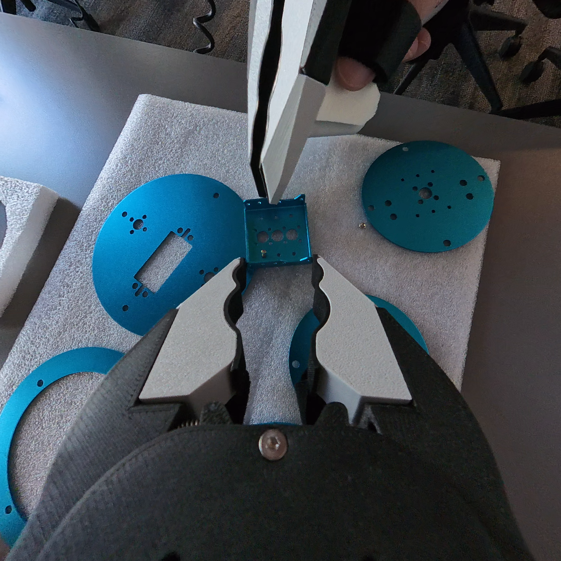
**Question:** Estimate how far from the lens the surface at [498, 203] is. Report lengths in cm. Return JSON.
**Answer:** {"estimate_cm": 15.3}

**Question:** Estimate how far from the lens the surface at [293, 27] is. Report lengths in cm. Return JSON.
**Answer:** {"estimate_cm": 9.9}

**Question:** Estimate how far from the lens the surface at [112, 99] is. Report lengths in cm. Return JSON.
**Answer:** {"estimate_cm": 20.6}

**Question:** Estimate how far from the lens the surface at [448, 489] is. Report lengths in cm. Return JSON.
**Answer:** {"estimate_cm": 4.4}

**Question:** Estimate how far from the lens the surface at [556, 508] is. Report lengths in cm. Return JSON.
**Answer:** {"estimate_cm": 11.8}

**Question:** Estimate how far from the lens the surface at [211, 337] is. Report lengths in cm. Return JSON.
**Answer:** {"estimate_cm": 8.1}

